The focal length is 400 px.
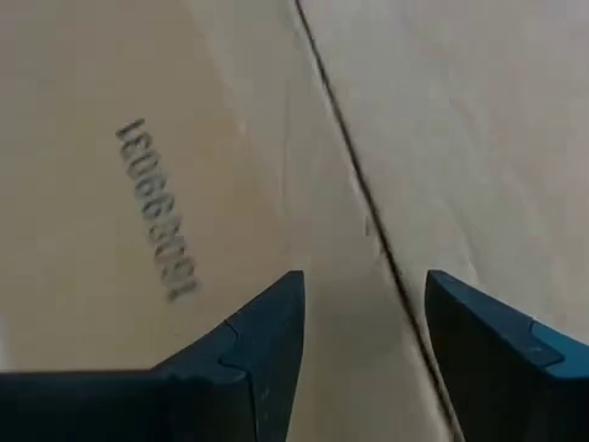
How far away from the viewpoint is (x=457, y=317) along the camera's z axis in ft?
0.267

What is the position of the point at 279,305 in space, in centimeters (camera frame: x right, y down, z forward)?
(-0.3, 1.7, 8.2)

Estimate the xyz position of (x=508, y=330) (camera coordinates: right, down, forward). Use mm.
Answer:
(38, 20, 67)

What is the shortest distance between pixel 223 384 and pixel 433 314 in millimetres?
63

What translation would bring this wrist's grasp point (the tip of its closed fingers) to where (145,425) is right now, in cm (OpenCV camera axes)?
(-3.5, 0.0, -7.0)

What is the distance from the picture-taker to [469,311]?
3.01 inches

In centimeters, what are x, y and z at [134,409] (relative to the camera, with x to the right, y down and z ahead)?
(-1.4, 1.7, 3.7)

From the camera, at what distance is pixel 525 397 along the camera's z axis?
0.058m

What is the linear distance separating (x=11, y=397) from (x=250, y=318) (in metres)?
0.042

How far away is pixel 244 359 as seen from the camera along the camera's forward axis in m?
0.062

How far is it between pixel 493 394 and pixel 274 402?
1.56 inches

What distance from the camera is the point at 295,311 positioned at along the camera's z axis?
87mm

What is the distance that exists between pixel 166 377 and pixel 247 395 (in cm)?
2.3

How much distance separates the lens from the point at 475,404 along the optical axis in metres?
0.075

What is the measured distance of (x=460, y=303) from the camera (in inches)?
3.16

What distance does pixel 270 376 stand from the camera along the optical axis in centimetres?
6.9

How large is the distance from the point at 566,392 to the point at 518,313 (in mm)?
27

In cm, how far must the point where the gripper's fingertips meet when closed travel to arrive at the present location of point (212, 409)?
7.0

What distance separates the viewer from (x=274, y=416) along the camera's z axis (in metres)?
0.073
